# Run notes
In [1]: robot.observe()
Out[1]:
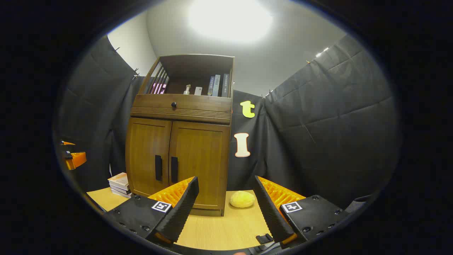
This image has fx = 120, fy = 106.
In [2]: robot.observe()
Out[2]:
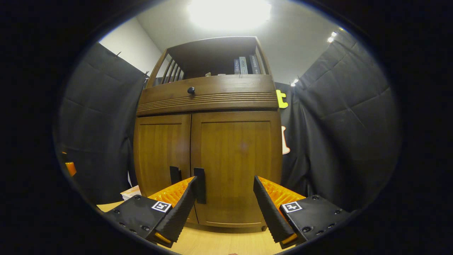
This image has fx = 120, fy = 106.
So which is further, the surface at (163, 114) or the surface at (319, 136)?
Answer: The surface at (319, 136).
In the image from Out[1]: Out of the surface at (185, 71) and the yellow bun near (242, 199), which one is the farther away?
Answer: The surface at (185, 71).
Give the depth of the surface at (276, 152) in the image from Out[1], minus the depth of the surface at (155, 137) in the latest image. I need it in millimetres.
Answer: 701 mm.
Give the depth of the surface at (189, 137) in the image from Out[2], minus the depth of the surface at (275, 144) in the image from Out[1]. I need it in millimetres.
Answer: -759 mm.
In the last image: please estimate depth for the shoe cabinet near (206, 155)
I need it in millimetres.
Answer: Approx. 335 mm.
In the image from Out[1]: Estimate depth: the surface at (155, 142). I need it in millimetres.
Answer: Approx. 485 mm.
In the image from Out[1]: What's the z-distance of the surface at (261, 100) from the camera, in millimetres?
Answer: Approx. 1583 mm.
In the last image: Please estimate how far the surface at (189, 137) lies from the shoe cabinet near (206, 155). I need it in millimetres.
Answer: Approx. 87 mm.
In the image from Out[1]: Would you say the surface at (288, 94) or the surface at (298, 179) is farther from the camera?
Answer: The surface at (288, 94).
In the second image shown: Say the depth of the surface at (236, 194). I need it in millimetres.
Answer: Approx. 308 mm.
